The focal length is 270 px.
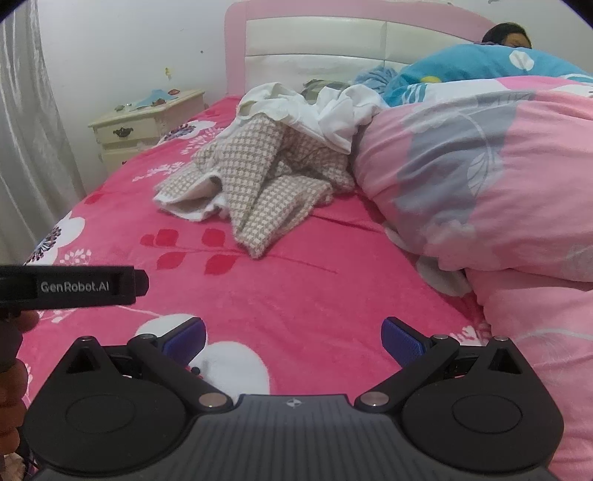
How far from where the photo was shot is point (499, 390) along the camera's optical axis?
0.050 m

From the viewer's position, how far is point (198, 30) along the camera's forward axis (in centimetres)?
104.4

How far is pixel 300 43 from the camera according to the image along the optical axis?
97.3 cm

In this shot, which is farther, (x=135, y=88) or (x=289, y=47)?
(x=135, y=88)

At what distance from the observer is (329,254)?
1.323 feet

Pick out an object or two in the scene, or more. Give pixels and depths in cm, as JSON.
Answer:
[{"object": "crumpled beige-and-white checked garment", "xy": [259, 177], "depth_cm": 42.3}, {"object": "blue cover", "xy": [481, 62], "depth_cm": 32.7}, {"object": "cream nightstand", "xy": [145, 125], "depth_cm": 105.2}, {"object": "pink flowered bed cover", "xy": [296, 296], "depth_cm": 34.7}]

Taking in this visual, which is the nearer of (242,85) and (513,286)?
(513,286)

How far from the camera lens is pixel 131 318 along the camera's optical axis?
0.322m

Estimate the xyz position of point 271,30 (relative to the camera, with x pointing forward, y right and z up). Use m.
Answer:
(0.960, -0.111, 1.011)

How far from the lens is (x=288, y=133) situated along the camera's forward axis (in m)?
0.433

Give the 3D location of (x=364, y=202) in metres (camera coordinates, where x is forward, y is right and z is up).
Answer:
(0.499, 0.127, 0.093)

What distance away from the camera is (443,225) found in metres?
0.289

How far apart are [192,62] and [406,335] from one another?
164.2 centimetres

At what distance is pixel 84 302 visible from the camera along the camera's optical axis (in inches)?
3.82

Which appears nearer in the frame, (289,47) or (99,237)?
(99,237)

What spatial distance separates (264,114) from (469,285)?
0.407 m

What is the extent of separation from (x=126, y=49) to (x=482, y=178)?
5.830ft

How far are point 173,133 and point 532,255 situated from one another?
1033 mm
